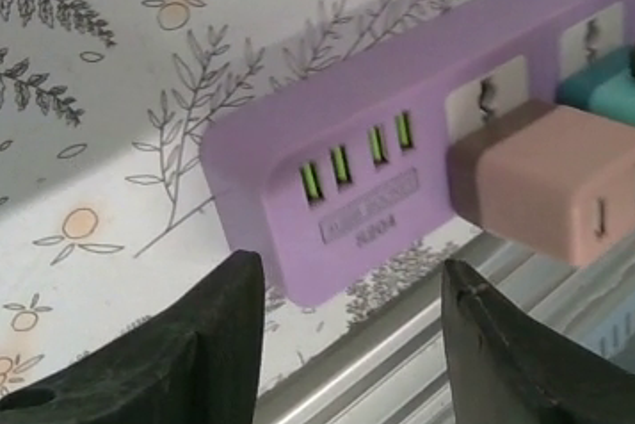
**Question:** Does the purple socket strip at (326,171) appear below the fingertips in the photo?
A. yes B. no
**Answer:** B

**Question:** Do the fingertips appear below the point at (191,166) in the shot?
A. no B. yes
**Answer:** B

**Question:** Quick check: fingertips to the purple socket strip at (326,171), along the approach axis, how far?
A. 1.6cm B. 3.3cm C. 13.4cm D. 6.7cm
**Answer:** B

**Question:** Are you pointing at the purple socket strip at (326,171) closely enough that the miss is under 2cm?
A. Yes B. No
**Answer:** A

